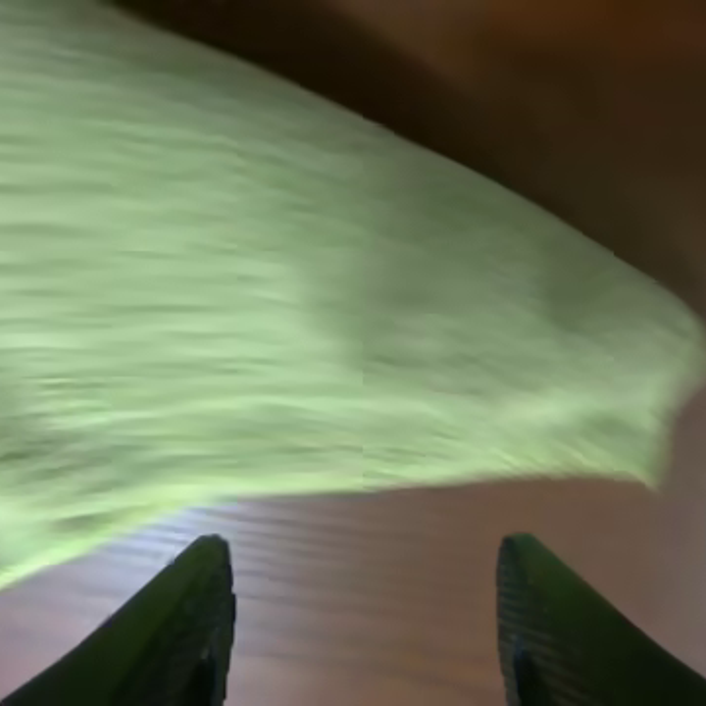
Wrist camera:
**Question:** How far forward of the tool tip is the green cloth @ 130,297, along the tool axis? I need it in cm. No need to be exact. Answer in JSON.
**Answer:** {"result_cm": 6}

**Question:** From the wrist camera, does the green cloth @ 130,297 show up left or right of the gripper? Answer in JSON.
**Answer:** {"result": "left"}

